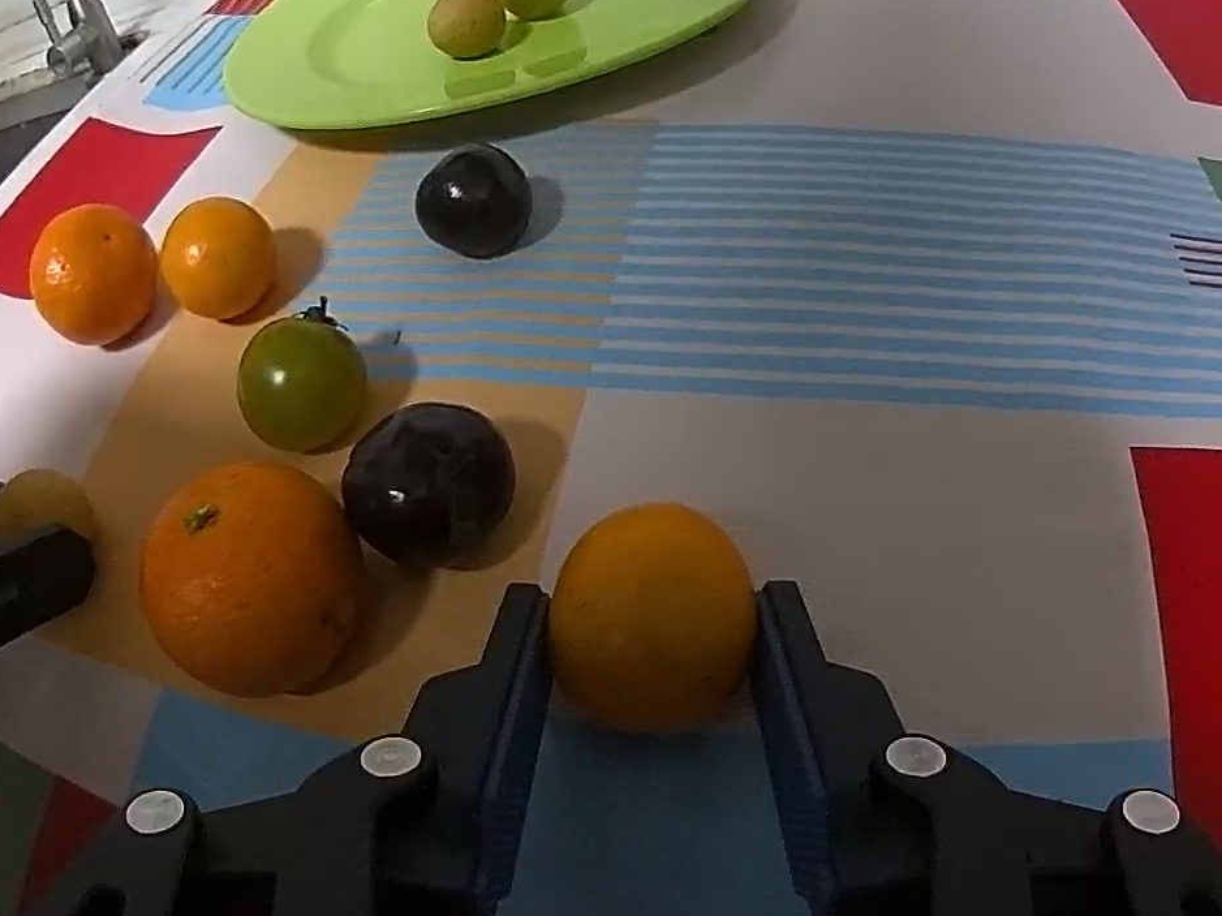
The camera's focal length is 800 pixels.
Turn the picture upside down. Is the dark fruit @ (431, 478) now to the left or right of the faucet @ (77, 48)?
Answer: left
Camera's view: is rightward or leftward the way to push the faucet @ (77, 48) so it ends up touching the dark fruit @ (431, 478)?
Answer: rightward
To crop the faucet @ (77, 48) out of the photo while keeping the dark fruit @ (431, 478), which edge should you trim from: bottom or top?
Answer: top
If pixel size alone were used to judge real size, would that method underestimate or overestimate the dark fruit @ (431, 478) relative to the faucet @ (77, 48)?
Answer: overestimate
